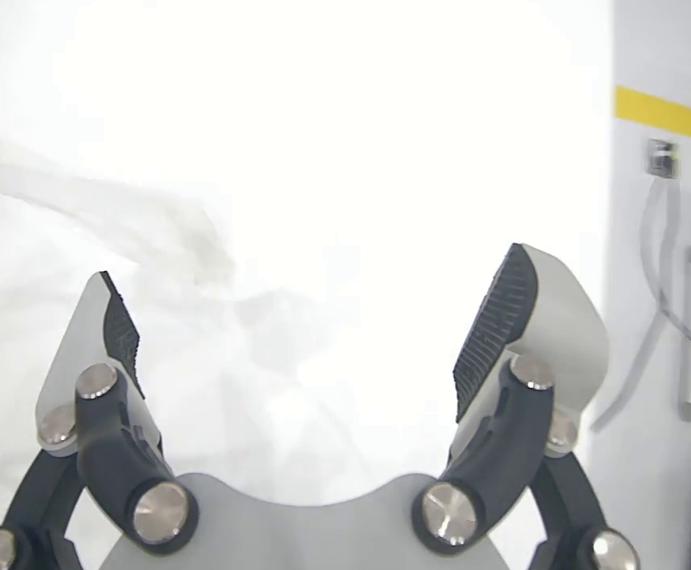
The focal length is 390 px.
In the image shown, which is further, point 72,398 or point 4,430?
point 4,430

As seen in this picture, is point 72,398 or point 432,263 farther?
point 432,263

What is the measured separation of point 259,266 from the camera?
0.236 metres

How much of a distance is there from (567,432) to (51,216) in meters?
0.257

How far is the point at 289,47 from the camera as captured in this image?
0.236 m

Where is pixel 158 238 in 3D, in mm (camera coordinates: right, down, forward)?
(-111, -24, 221)

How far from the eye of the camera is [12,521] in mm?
70

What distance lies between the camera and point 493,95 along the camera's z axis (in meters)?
0.270

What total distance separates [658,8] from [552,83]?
1.382m

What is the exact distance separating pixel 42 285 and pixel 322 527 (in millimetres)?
225

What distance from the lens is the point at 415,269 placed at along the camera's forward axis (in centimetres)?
26.0

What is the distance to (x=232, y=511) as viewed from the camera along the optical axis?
0.225 ft

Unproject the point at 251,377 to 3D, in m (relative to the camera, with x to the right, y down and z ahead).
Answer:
(-0.058, 0.058, 0.240)

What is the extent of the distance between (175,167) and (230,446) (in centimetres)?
17.0

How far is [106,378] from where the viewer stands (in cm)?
8.7

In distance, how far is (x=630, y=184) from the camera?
3.572 feet

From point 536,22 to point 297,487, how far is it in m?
0.372

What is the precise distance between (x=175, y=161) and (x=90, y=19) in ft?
0.347

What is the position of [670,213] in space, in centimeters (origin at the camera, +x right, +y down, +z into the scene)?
(94.0, -19.5, 112.0)

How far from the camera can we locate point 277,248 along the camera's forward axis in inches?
9.39
